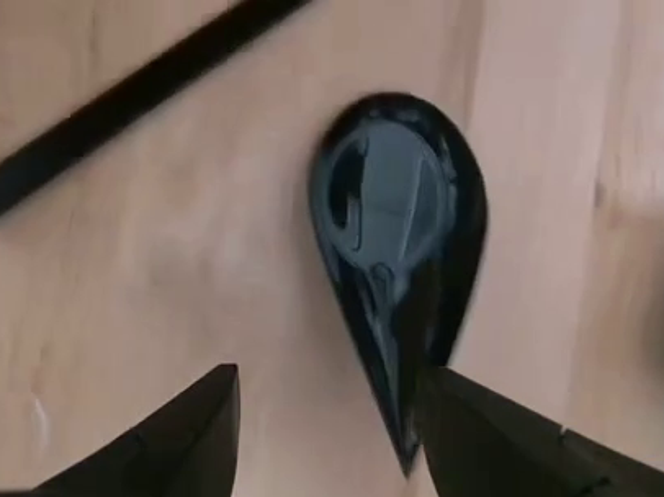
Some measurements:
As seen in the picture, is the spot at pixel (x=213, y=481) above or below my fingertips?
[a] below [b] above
a
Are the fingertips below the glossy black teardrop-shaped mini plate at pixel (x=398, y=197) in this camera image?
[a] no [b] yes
b
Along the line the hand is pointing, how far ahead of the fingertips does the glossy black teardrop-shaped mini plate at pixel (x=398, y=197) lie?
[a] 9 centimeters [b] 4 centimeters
b
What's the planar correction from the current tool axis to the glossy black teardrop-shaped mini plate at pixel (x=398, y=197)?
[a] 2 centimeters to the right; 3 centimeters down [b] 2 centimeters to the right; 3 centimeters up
b
